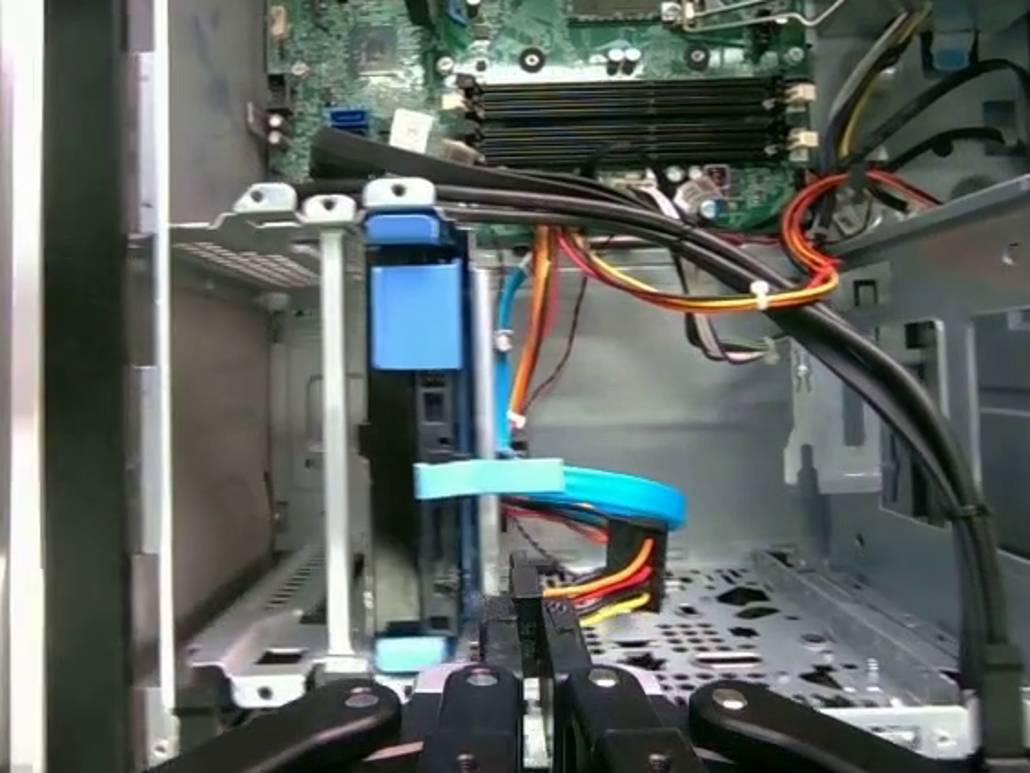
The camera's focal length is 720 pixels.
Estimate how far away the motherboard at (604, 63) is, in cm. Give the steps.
Real size ≈ 24.4 cm
Opposite edges: (268, 63), (808, 63)
Size in the image = 808 - 268 = 540 px
Distance from the camera = focal length × real size / size in the image = 720 × 24.4 / 540 = 32.5 cm
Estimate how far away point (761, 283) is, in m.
0.23
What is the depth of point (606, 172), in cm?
31.6
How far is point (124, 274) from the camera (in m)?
0.17
